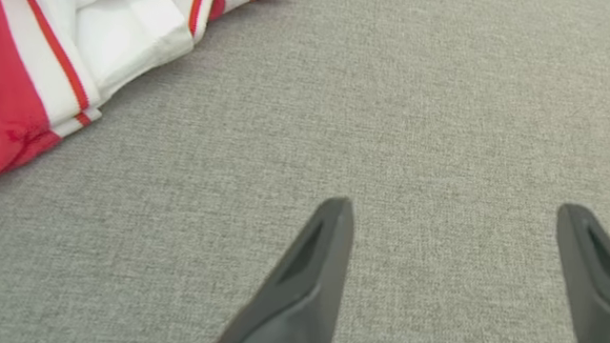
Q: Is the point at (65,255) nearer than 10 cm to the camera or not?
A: no
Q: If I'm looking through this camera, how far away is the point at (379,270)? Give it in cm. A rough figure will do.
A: 18 cm
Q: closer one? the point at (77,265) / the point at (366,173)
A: the point at (77,265)
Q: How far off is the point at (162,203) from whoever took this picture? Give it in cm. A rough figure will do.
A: 19 cm
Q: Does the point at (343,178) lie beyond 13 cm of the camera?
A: yes
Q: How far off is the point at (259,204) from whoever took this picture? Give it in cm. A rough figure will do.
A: 19 cm
